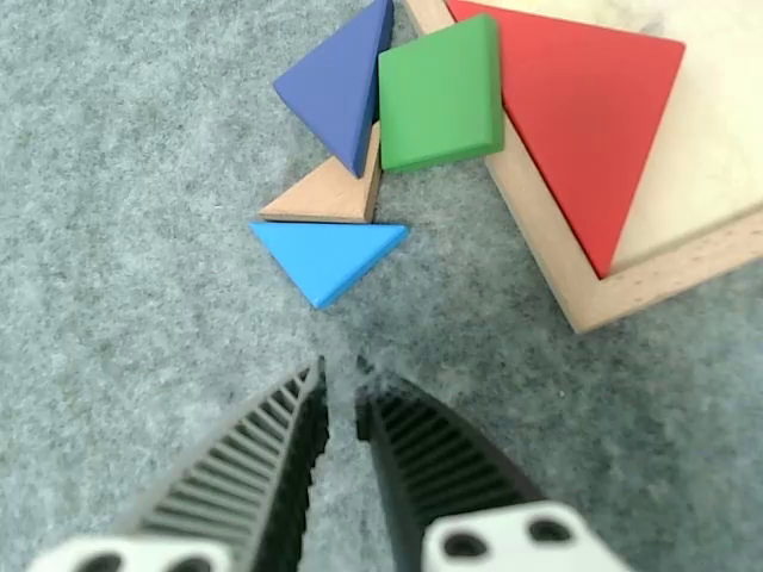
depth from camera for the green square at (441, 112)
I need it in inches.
6.0 inches
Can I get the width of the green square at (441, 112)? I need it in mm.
36 millimetres
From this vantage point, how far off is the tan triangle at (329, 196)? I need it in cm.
16.1 centimetres
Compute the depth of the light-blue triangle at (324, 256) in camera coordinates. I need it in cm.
15.7 centimetres
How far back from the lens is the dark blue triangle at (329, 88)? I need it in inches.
6.6 inches
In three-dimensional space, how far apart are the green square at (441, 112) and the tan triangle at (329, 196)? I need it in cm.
4.0 centimetres
